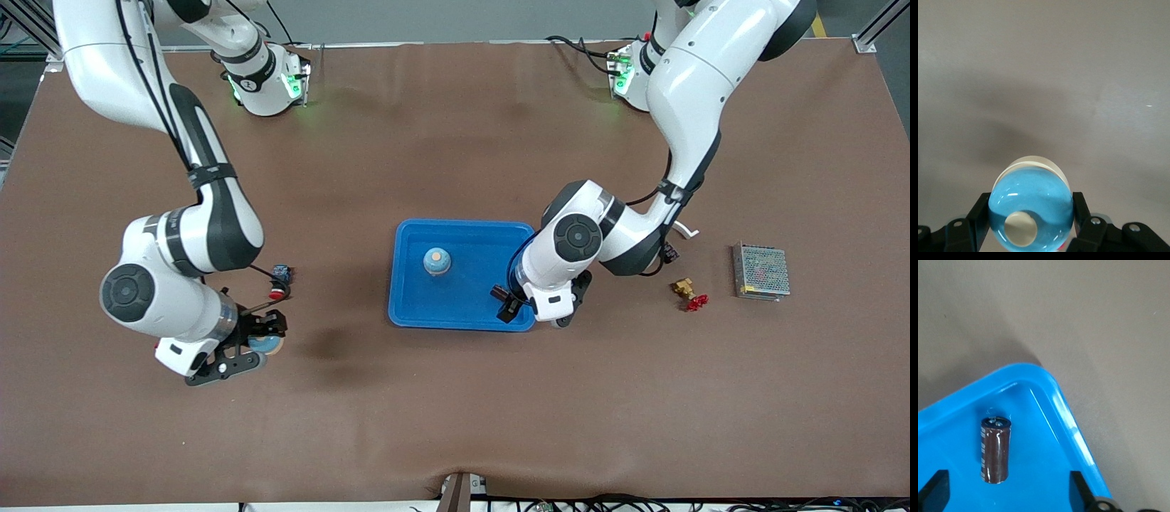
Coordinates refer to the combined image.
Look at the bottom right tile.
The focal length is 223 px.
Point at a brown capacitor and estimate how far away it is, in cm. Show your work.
Position in the image: (994, 450)
Endpoints: (996, 417), (996, 484)
Size in pixels = 484 − 417 = 67 px
Actual size ≈ 6.7 cm
Distance = focal length × actual size ÷ size in pixels = 223 × 6.7 ÷ 67 = 22.3 cm
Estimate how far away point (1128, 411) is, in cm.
23.7
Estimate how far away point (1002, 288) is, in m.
0.195
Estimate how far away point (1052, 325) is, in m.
0.207
